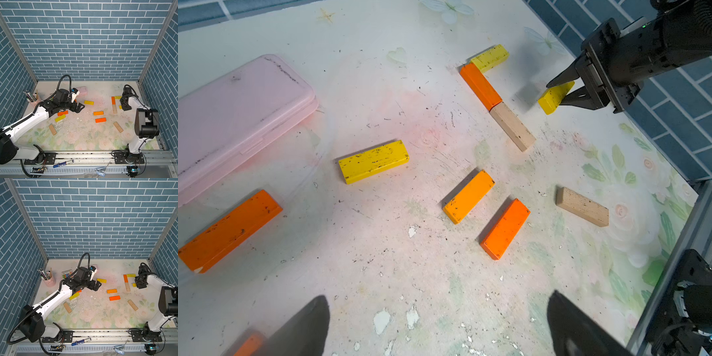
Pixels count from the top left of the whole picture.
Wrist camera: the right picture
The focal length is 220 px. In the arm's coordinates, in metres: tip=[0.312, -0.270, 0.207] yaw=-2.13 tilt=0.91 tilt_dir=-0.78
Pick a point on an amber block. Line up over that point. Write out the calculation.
Amber block: pixel (467, 196)
Going straight down, the gripper lands at: (394, 282)
Error right in the picture: about 0.092 m
Error up in the picture: about 0.102 m
Picture right, in the arm's axes = (cos(yaw), sin(yaw)) = (cos(-2.13), sin(-2.13)) = (-0.531, -0.848)
Picture up, in the arm's axes = (-sin(yaw), cos(yaw)) = (0.848, -0.531)
Move = error right * picture right + error up * picture up = 0.092 * (-0.531, -0.848) + 0.102 * (0.848, -0.531) = (0.038, -0.132) m
Goal = tip + move = (0.312, -0.270) + (0.038, -0.132) = (0.350, -0.402) m
Distance to move = sqrt(0.038^2 + (-0.132)^2) = 0.137 m
Lined up already (within 0.02 m)? 0.137 >= 0.02, so no
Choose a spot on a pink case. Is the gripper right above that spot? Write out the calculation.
Pink case: pixel (217, 124)
Going straight down, the gripper lands at: (394, 282)
Error right in the picture: about -0.211 m
Error up in the picture: about 0.153 m
Picture right, in the arm's axes = (cos(yaw), sin(yaw)) = (cos(-2.13), sin(-2.13)) = (-0.531, -0.848)
Picture up, in the arm's axes = (-sin(yaw), cos(yaw)) = (0.848, -0.531)
Move = error right * picture right + error up * picture up = -0.211 * (-0.531, -0.848) + 0.153 * (0.848, -0.531) = (0.242, 0.098) m
Goal = tip + move = (0.312, -0.270) + (0.242, 0.098) = (0.554, -0.172) m
Distance to move = sqrt(0.242^2 + 0.098^2) = 0.261 m
Lined up (within 0.02 m)? 0.261 >= 0.02, so no
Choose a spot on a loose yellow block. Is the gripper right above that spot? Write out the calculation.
Loose yellow block: pixel (373, 162)
Going straight down, the gripper lands at: (394, 282)
Error right in the picture: about -0.040 m
Error up in the picture: about 0.136 m
Picture right, in the arm's axes = (cos(yaw), sin(yaw)) = (cos(-2.13), sin(-2.13)) = (-0.531, -0.848)
Picture up, in the arm's axes = (-sin(yaw), cos(yaw)) = (0.848, -0.531)
Move = error right * picture right + error up * picture up = -0.040 * (-0.531, -0.848) + 0.136 * (0.848, -0.531) = (0.137, -0.038) m
Goal = tip + move = (0.312, -0.270) + (0.137, -0.038) = (0.449, -0.308) m
Distance to move = sqrt(0.137^2 + (-0.038)^2) = 0.142 m
Lined up (within 0.02 m)? 0.142 >= 0.02, so no
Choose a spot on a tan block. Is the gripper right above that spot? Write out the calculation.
Tan block: pixel (512, 126)
Going straight down, the gripper lands at: (394, 282)
Error right in the picture: about 0.176 m
Error up in the picture: about 0.221 m
Picture right, in the arm's axes = (cos(yaw), sin(yaw)) = (cos(-2.13), sin(-2.13)) = (-0.531, -0.848)
Picture up, in the arm's axes = (-sin(yaw), cos(yaw)) = (0.848, -0.531)
Move = error right * picture right + error up * picture up = 0.176 * (-0.531, -0.848) + 0.221 * (0.848, -0.531) = (0.094, -0.267) m
Goal = tip + move = (0.312, -0.270) + (0.094, -0.267) = (0.406, -0.537) m
Distance to move = sqrt(0.094^2 + (-0.267)^2) = 0.283 m
Lined up (within 0.02 m)? 0.283 >= 0.02, so no
